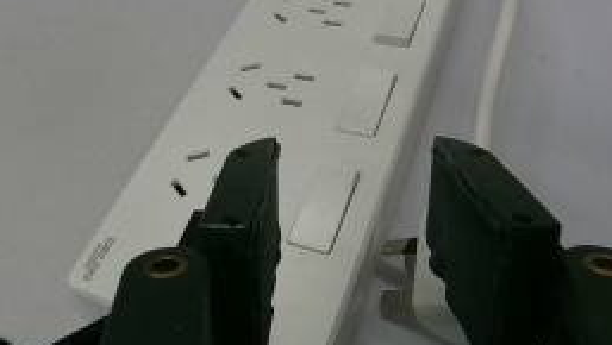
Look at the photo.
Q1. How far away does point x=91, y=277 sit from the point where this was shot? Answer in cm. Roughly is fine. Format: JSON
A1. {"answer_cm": 16}

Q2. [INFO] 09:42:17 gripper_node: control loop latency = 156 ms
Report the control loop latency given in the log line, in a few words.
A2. 156 ms

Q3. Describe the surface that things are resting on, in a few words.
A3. A plain, light grey surface

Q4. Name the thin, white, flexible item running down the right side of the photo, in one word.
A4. Cable

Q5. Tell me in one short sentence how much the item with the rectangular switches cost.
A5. I can't tell its price from the photo.

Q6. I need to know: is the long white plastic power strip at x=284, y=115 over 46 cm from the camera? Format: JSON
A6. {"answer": false}

